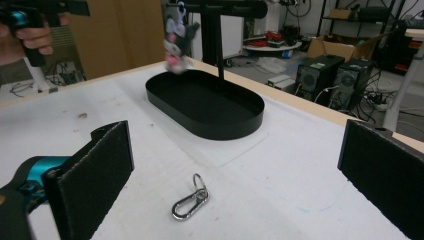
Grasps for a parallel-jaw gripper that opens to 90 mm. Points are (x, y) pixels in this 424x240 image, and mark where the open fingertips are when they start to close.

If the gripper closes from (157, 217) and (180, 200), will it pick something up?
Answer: No

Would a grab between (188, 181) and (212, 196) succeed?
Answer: Yes

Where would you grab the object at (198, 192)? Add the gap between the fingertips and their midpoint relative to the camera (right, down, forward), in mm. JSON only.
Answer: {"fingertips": [[194, 201], [214, 186]], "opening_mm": 31, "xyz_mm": [-9, 89, 259]}

